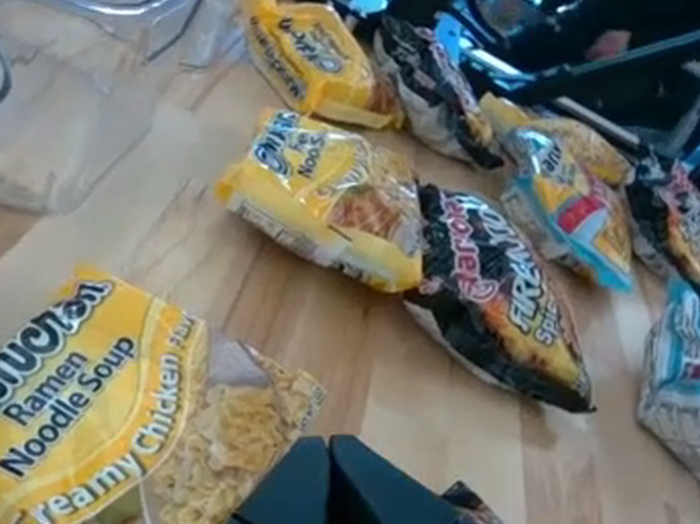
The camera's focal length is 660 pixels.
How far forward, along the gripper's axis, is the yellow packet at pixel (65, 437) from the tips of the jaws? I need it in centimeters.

8.1

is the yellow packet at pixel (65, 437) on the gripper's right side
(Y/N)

N

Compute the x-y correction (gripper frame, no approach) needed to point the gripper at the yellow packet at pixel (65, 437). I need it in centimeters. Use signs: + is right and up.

[-7.0, -3.6]

